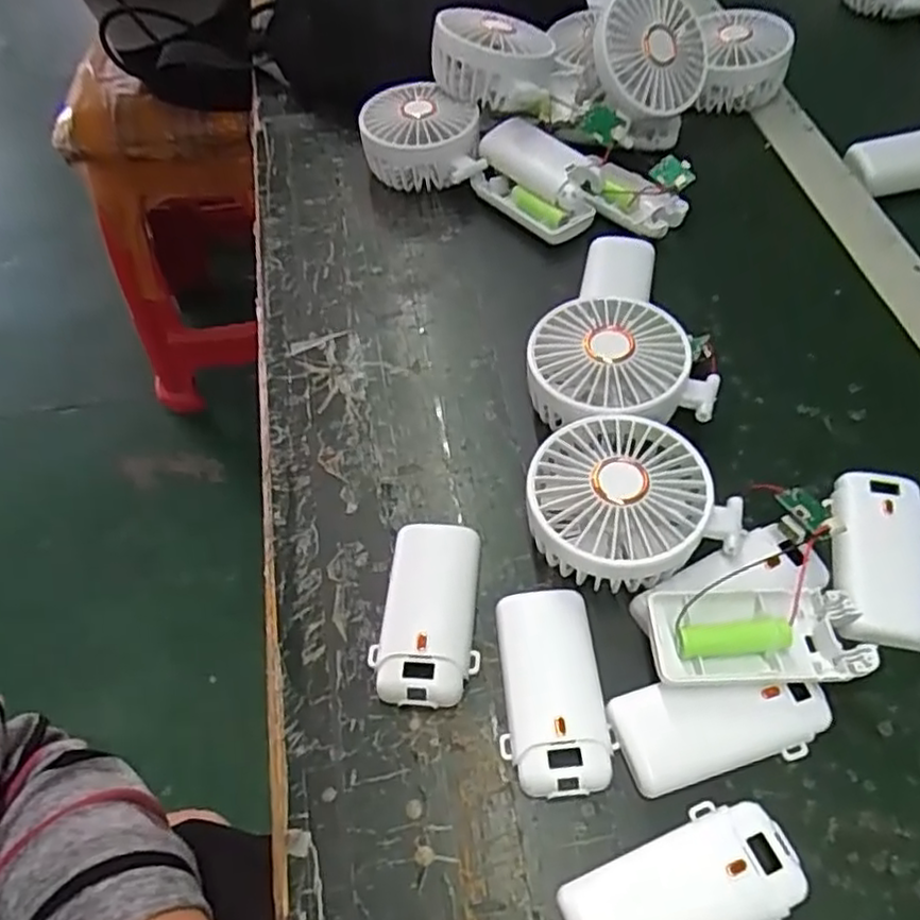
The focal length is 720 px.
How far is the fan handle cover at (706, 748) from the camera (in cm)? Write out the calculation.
Endpoints: (620, 751), (824, 694)
True size ≈ 9.3 cm
Size in pixels = √((824 − 620)² + (751 − 694)²) = 212 px
Depth = focal length × true size ÷ size in pixels = 720 × 9.3 ÷ 212 = 31.6 cm
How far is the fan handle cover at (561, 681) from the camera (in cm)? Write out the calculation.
Endpoints: (538, 590), (565, 798)
True size ≈ 9.6 cm
Size in pixels = √((565 − 538)² + (798 − 590)²) = 210 px
Depth = focal length × true size ÷ size in pixels = 720 × 9.6 ÷ 210 = 32.9 cm
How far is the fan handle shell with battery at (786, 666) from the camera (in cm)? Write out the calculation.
Endpoints: (651, 649), (876, 646)
True size ≈ 10.2 cm
Size in pixels = √((876 − 651)² + (649 − 646)²) = 225 px
Depth = focal length × true size ÷ size in pixels = 720 × 10.2 ÷ 225 = 32.6 cm
